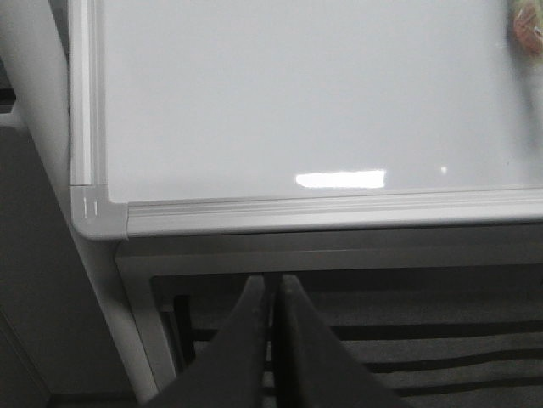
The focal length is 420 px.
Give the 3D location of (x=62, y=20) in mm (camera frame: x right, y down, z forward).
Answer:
(-118, -93, 237)

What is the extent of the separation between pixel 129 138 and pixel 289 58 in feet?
0.331

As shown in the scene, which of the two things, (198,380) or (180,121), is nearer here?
(198,380)

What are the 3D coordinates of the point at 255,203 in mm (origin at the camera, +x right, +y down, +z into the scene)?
(-9, 9, 235)

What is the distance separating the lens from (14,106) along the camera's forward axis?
0.221m

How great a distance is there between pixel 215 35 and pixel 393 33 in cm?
9.8

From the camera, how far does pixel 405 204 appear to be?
23.3cm

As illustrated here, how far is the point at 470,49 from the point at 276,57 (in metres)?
0.106

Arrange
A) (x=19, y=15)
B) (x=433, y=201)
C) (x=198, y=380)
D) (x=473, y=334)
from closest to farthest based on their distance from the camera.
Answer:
1. (x=198, y=380)
2. (x=19, y=15)
3. (x=433, y=201)
4. (x=473, y=334)

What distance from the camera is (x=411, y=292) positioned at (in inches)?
12.22

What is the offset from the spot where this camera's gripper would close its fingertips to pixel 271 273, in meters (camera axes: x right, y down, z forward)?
(0.000, 0.022, 0.152)

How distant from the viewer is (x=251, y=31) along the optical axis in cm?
23.5

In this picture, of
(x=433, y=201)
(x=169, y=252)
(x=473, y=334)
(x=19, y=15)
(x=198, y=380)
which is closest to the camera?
(x=198, y=380)

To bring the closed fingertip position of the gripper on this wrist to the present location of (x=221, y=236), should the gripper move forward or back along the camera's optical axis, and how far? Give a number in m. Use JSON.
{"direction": "forward", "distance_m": 0.120}

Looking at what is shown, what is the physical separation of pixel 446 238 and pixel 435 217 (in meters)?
0.015

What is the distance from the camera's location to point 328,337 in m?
0.082

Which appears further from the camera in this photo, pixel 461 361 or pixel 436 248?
pixel 461 361

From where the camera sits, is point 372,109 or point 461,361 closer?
point 372,109

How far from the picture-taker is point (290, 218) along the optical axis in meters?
0.232

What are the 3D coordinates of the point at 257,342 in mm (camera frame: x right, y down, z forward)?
(-3, 29, 80)

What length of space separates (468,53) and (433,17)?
0.091ft

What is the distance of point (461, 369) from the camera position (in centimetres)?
36.1

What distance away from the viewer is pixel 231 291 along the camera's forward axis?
0.971 ft

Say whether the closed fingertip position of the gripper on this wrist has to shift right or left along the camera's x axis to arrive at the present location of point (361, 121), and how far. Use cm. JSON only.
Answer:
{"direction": "right", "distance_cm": 5.0}

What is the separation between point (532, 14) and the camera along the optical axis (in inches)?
8.44

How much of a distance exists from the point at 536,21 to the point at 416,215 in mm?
114

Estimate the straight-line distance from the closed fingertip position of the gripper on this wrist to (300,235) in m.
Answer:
0.119
